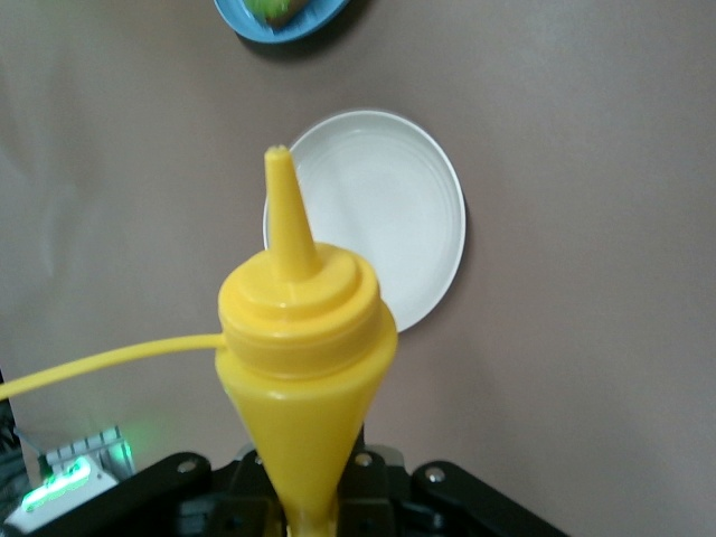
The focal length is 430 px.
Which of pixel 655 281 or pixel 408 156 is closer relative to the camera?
pixel 655 281

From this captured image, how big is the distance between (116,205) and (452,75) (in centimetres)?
45.8

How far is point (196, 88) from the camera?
1.633 feet

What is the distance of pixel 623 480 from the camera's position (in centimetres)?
31.9

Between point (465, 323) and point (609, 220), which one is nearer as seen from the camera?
point (609, 220)

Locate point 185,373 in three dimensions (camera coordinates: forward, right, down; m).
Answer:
(0.526, -0.214, 0.125)

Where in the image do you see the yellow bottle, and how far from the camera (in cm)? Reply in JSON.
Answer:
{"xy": [300, 368], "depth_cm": 8.6}

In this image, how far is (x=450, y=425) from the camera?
37.7 cm

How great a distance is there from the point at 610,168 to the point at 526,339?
0.143 metres

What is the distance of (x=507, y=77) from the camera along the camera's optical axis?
1.128 ft

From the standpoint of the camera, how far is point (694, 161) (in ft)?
0.956

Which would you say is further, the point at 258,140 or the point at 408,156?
the point at 258,140

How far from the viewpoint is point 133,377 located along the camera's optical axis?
57.1 centimetres

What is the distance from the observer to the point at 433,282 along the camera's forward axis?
36.7 centimetres

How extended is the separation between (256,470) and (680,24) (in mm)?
374

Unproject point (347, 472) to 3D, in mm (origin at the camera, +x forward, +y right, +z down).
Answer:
(112, -3, 52)

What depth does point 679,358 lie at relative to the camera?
300 millimetres

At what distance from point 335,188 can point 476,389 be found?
0.222 metres
